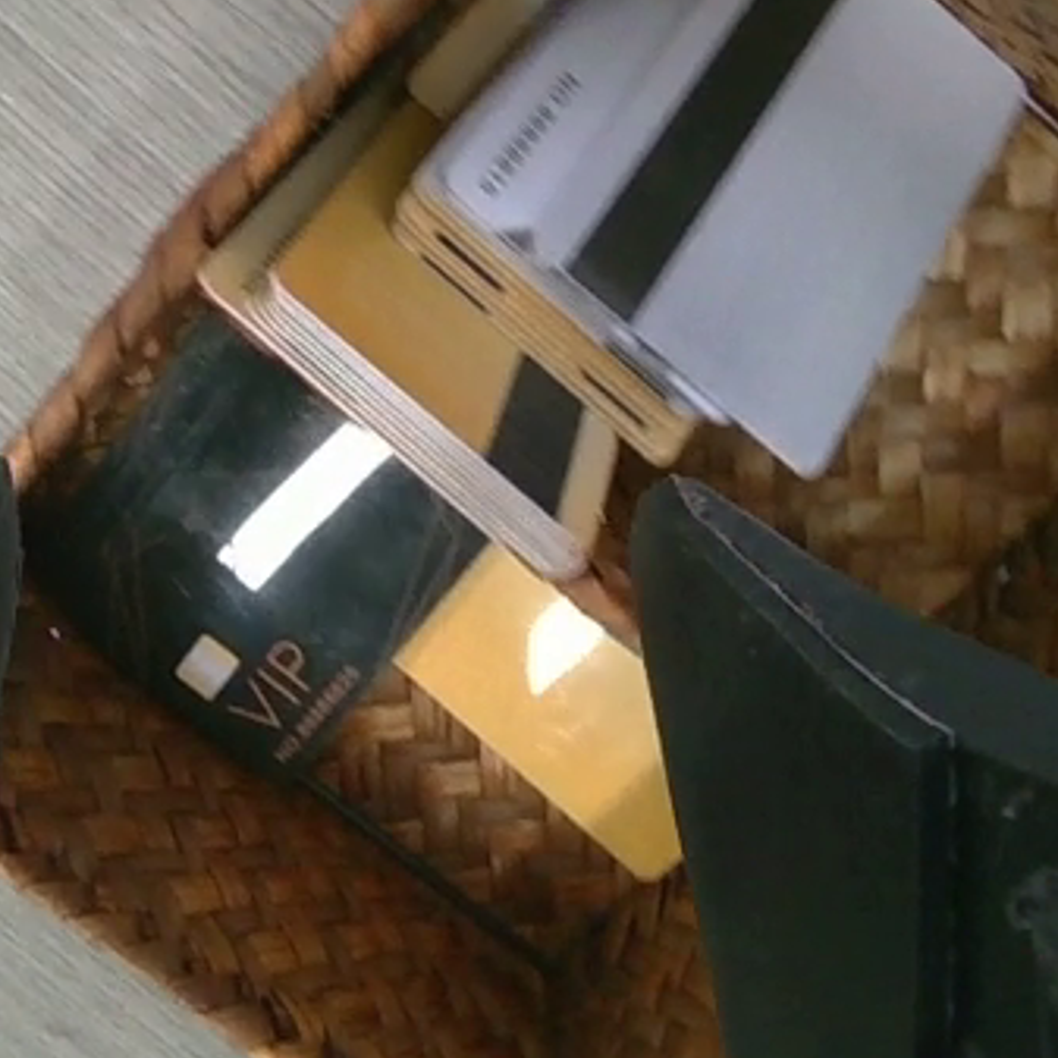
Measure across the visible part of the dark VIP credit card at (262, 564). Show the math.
Physical size ≈ 6.6 cm
Endpoints: (116, 443), (384, 666)
Size in pixels = √((384 - 116)² + (666 - 443)²) = 349 px
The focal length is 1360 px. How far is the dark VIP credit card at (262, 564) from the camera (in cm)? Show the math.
Depth = focal length · physical size / size in pixels = 1360 · 6.6 / 349 = 25.7 cm
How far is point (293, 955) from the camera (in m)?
0.233
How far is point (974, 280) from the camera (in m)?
0.241
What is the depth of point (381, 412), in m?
0.174
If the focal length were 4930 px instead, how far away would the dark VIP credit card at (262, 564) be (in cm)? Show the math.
Depth = focal length · physical size / size in pixels = 4930 · 6.6 / 349 = 93.2 cm
